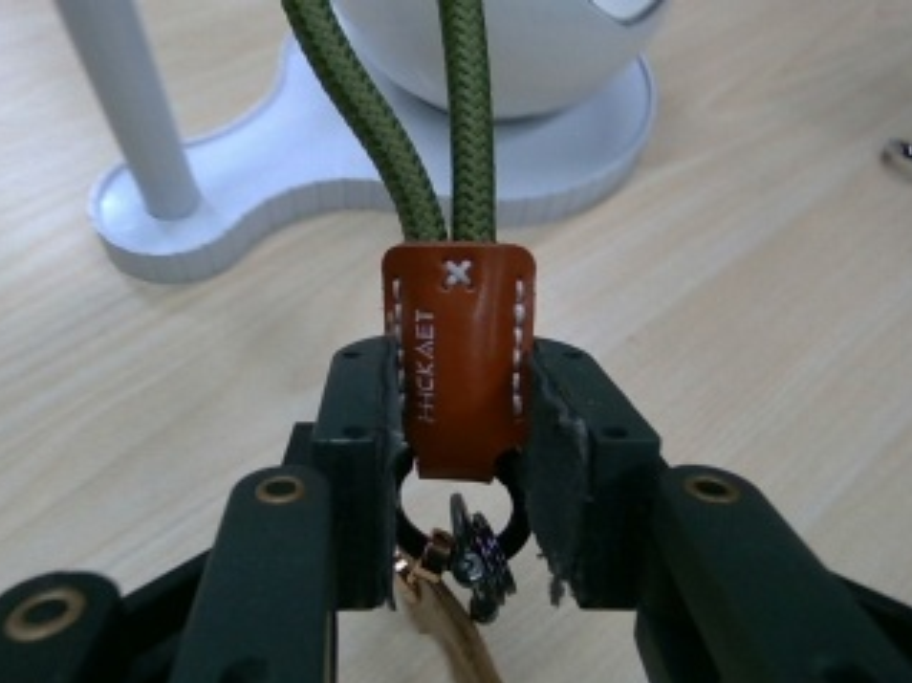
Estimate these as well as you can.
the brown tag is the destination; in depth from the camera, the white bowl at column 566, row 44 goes closer
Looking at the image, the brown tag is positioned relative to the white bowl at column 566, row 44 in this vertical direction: down.
